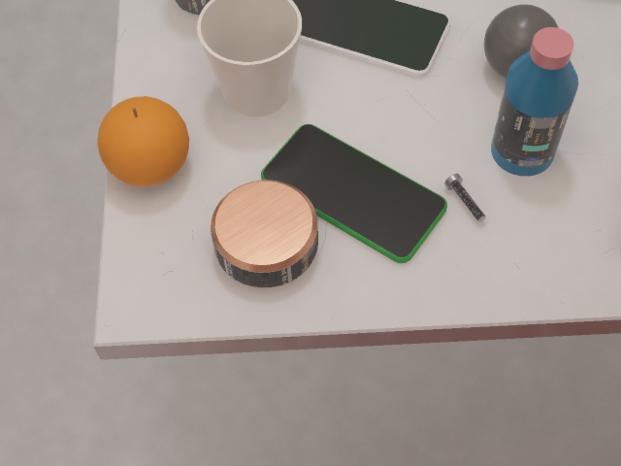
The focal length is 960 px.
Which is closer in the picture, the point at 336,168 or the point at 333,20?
the point at 336,168

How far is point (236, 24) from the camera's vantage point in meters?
0.842

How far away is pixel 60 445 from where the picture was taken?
5.244ft

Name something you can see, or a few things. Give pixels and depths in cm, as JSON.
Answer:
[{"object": "bolt", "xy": [464, 195], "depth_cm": 79.6}, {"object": "cup", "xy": [251, 42], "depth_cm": 86.1}, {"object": "can", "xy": [265, 233], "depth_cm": 75.3}, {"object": "phone", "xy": [358, 192], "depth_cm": 80.2}]

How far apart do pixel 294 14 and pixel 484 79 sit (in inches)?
7.39

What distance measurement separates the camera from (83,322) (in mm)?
1711

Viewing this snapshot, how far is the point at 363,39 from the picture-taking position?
887 millimetres

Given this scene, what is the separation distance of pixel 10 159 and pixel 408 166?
1.267m

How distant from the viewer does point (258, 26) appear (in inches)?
33.37

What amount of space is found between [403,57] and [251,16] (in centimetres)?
14.3

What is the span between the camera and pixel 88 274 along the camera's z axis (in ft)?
5.775

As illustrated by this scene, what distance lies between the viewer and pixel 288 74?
2.686 feet

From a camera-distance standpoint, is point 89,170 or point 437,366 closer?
point 437,366

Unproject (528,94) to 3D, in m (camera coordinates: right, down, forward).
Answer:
(0.166, -0.105, 0.734)

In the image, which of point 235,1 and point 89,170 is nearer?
point 235,1

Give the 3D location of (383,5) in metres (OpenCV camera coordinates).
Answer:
(0.069, -0.214, 0.907)

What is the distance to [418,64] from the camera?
2.855 ft

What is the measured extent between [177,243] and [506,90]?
0.958 ft
